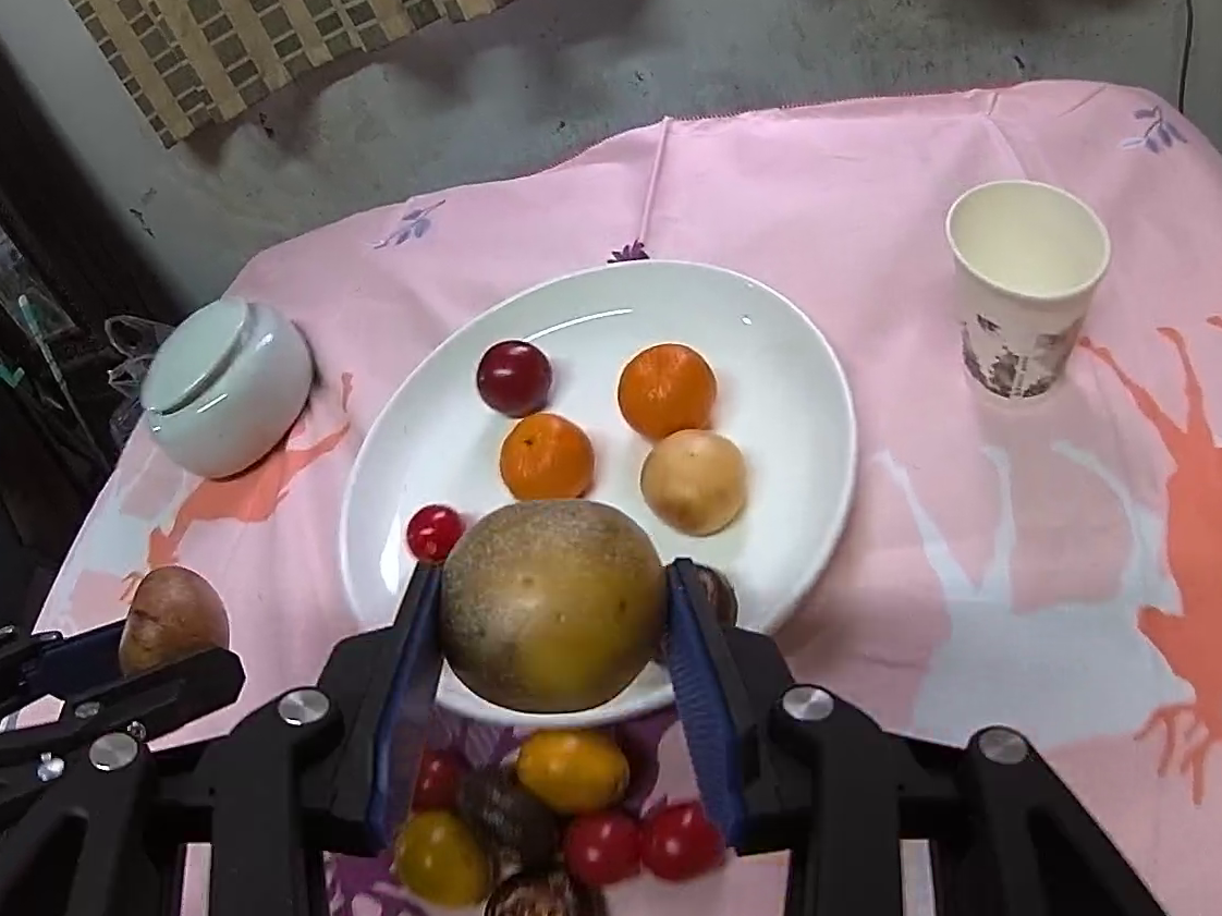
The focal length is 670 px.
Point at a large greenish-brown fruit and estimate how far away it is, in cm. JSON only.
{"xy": [552, 605], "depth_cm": 10.1}
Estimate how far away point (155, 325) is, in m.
1.139
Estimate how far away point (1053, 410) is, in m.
0.243
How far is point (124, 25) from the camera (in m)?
0.808
